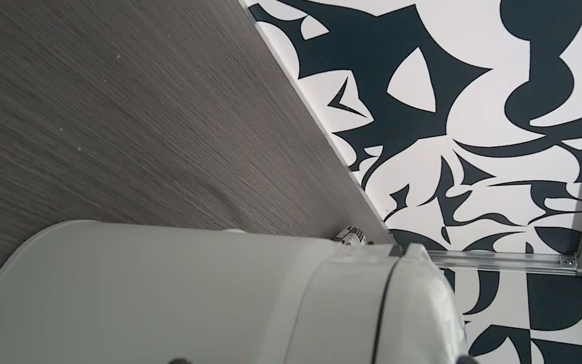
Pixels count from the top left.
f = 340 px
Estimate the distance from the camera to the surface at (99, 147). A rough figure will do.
approximately 0.25 m
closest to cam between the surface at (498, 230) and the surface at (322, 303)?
the surface at (322, 303)
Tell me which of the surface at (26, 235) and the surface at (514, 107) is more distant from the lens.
the surface at (514, 107)
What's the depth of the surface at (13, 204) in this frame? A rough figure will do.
approximately 0.21 m
